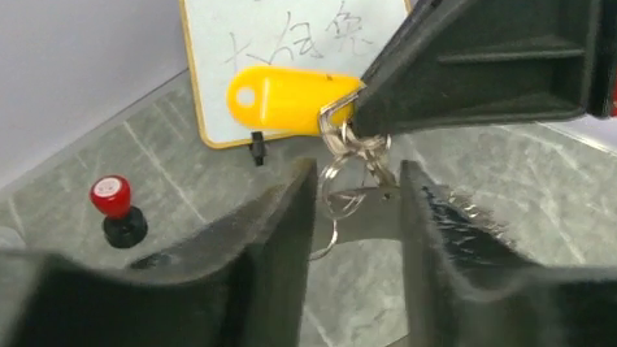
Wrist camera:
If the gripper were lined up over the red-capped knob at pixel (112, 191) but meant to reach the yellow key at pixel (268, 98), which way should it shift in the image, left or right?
right
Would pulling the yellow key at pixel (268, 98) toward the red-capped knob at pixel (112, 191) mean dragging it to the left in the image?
yes
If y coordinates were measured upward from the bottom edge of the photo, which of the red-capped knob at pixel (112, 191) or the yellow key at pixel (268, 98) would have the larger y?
the yellow key
